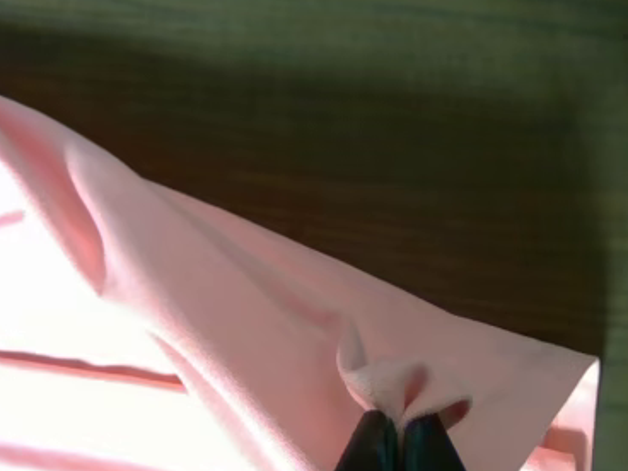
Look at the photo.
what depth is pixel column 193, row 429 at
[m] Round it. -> About 0.25 metres.
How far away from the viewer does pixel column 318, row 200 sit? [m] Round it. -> About 0.23 metres.
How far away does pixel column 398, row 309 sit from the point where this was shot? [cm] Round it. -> About 22 centimetres.
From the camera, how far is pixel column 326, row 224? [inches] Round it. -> About 9 inches.
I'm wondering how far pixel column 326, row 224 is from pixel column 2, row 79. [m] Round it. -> About 0.16 metres.
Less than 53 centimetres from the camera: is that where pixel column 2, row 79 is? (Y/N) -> Y.
